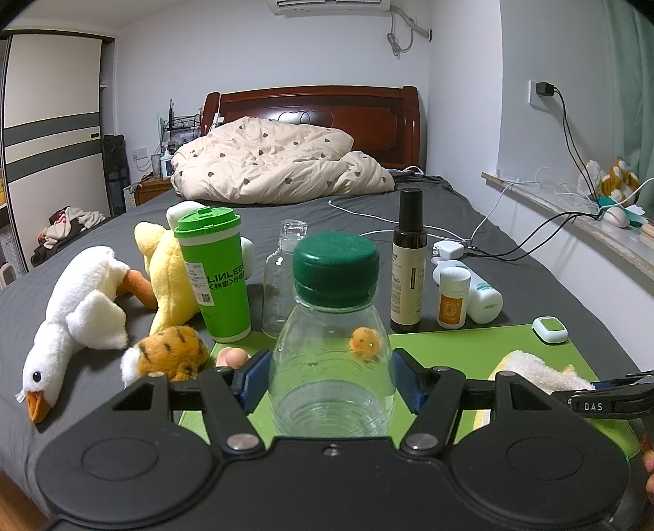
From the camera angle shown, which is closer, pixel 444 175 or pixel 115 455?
pixel 115 455

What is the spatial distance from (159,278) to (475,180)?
3.860ft

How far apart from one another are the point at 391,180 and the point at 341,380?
1.299 m

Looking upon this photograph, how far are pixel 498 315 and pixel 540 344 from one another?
9.5cm

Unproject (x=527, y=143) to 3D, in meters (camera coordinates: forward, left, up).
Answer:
(0.832, -0.680, 0.482)

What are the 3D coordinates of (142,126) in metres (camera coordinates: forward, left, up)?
(1.968, 1.636, 1.316)

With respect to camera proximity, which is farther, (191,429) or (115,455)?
(191,429)

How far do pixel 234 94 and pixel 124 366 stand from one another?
7.042 feet

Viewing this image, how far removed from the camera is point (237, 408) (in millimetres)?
73

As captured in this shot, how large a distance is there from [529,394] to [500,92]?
112.4 centimetres

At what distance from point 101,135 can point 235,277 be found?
2.702 meters

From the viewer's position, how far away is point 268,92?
1801mm

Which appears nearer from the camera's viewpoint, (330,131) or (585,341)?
(585,341)

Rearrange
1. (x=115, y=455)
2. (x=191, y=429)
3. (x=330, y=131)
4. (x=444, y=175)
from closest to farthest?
(x=115, y=455), (x=191, y=429), (x=330, y=131), (x=444, y=175)

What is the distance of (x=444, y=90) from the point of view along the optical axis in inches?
56.64

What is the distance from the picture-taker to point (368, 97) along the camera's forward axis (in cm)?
178.6

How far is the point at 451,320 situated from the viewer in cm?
42.8

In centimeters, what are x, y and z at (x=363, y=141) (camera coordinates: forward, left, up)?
(189.3, -19.6, 94.2)

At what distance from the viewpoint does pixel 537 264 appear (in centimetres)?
63.3

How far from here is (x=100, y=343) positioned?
33.4 cm

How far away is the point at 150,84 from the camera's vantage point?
179.2 cm

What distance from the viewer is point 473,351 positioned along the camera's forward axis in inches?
15.21

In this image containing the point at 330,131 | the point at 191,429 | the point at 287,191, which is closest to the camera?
the point at 191,429
